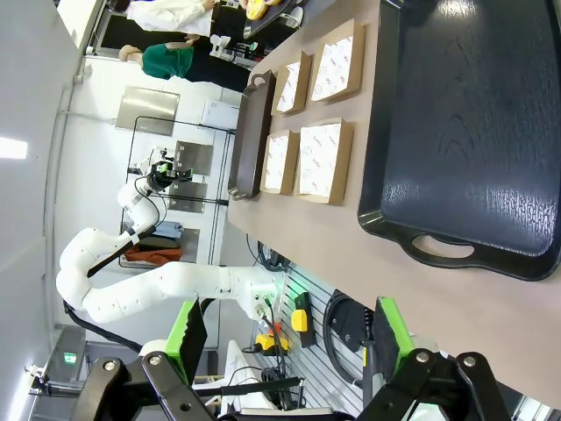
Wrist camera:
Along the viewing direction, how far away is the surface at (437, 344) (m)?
From the viewpoint of this photo, the surface at (437, 344) is 0.313m away.
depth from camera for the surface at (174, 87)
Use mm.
Looking through the camera, the surface at (174, 87) is about 3653mm away.
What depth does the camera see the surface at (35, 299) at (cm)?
The surface at (35, 299) lies at roughly 269.8cm from the camera.
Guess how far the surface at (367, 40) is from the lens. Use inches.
The z-distance from the camera to the surface at (367, 40) is 18.9in.
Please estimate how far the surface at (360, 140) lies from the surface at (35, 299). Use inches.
The Euclidean distance from the surface at (360, 140) to the surface at (35, 299) measures 149.5in.
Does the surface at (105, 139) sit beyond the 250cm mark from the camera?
Yes
